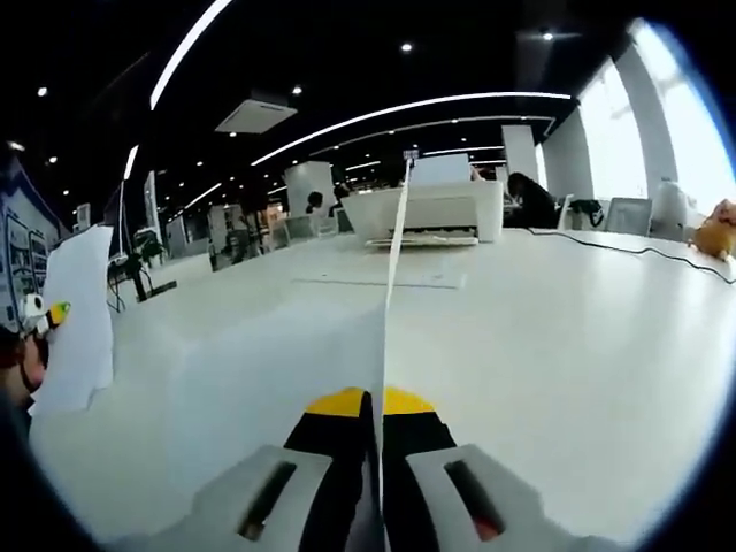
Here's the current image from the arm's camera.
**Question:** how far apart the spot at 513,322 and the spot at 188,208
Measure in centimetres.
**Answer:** The distance is about 645.5 centimetres.

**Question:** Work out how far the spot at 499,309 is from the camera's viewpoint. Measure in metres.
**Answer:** Roughly 0.221 metres from the viewpoint.

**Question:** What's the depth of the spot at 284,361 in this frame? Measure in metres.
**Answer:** 0.188 metres from the camera.

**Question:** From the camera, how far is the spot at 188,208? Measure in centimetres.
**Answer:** Maybe 448.1 centimetres.

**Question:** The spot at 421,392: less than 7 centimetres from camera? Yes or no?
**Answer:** no

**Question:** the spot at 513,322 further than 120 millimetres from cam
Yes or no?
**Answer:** yes

